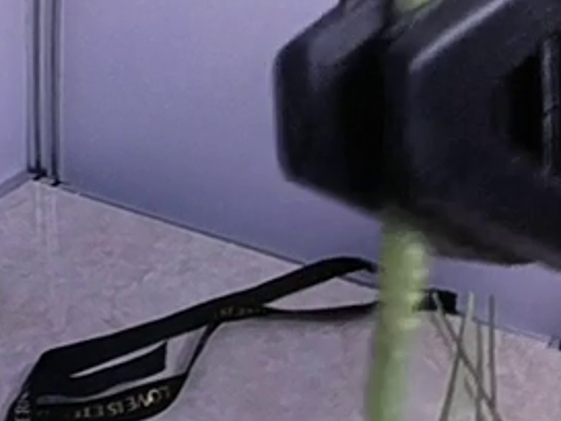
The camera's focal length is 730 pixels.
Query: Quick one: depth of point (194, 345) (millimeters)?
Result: About 590 millimeters
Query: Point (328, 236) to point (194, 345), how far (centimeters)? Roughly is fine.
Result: About 25 centimeters
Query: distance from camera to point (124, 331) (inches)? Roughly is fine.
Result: About 23 inches
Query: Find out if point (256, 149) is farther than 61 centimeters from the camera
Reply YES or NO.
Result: YES
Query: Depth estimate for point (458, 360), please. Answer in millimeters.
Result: About 621 millimeters
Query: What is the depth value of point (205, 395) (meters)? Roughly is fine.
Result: About 0.54 meters
